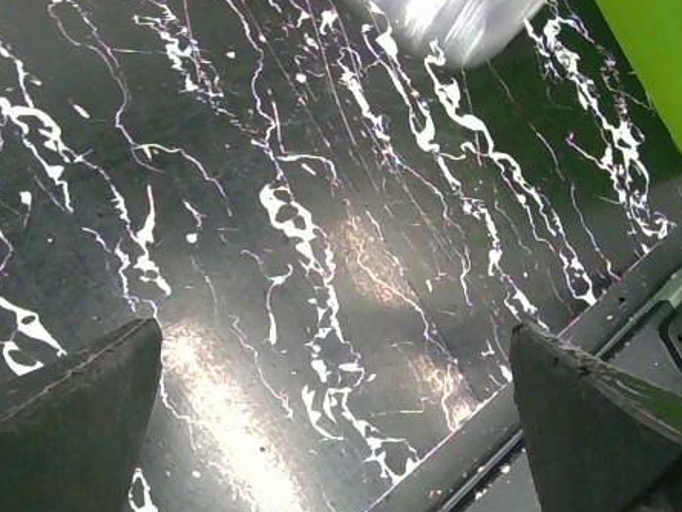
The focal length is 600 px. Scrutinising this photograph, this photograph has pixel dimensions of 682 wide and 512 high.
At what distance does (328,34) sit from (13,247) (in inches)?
9.83

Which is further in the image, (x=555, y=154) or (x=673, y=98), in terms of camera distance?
(x=673, y=98)

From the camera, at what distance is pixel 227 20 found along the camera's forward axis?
0.391 m

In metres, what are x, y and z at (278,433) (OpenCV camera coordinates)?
(-0.037, 0.104, 0.349)

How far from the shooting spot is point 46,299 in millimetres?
313

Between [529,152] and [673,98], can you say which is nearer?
[529,152]

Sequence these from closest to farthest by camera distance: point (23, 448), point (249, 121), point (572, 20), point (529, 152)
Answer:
point (23, 448) → point (249, 121) → point (529, 152) → point (572, 20)

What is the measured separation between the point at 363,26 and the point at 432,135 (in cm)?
9.4

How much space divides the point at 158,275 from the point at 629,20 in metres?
0.472

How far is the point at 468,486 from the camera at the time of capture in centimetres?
39.9

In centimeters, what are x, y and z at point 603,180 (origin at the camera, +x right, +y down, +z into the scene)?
(22.3, -6.5, 50.8)

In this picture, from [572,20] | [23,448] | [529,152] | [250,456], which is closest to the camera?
[23,448]

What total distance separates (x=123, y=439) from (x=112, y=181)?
0.807 ft

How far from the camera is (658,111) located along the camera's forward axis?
0.559 meters

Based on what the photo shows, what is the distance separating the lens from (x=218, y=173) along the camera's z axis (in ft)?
1.204

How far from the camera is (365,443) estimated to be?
1.215 ft

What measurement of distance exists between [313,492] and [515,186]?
272 millimetres

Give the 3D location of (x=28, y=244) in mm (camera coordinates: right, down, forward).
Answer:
(-166, -6, 315)

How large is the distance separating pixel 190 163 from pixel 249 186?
3.8 cm

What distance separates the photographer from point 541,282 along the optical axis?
1.496ft

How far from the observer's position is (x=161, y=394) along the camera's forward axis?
1.073 ft

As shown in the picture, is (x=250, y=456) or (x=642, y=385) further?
(x=250, y=456)

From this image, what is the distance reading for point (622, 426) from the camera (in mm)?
89
